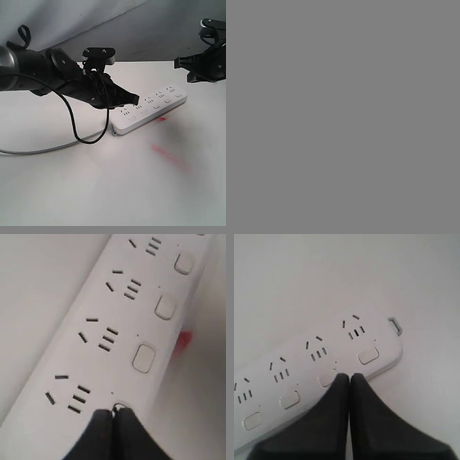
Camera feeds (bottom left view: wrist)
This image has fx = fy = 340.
- forward gap from fingertips along the approach axis to the strip at column 71, row 354 (mm): 101
- the strip at column 71, row 354 L/R of the jaws: left
- the switches at column 145, row 359 along-axis offset from fingertips (mm): 112
- the switches at column 145, row 359 L/R of the jaws: right
